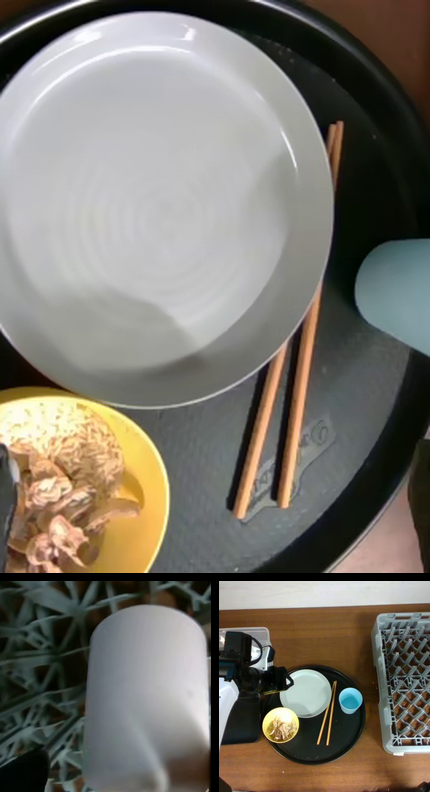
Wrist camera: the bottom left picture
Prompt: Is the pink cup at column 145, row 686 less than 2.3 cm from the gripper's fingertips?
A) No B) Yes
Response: A

